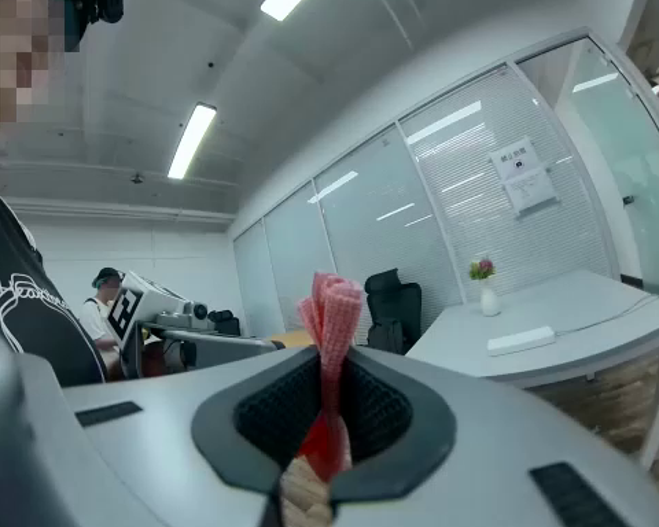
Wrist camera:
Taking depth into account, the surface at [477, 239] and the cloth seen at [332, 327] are 5.5 ft apart.
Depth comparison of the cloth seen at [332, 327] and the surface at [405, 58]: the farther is the surface at [405, 58].
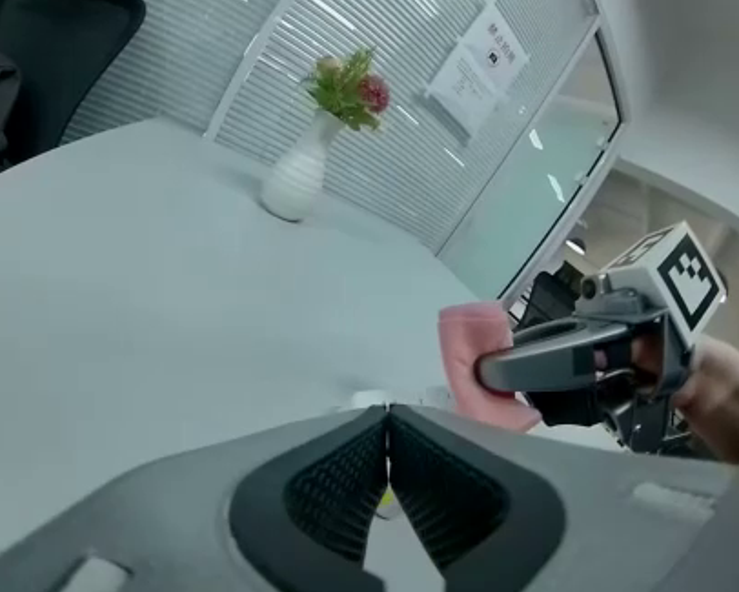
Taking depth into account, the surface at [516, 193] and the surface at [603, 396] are 5.5 ft apart.
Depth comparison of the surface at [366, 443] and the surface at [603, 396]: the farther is the surface at [603, 396].
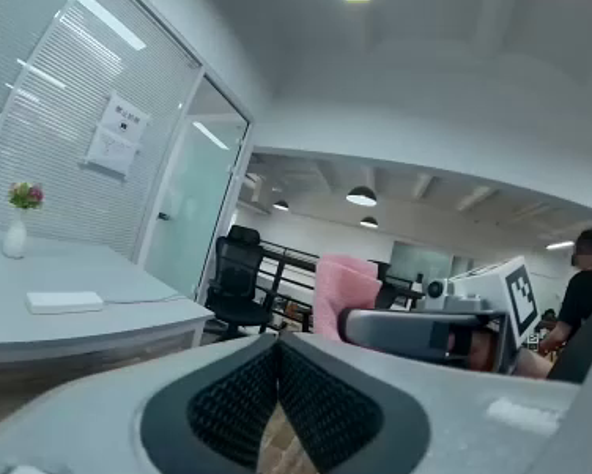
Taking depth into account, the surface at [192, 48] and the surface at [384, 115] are 6.7 ft apart.
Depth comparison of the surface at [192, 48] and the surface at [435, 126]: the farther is the surface at [435, 126].
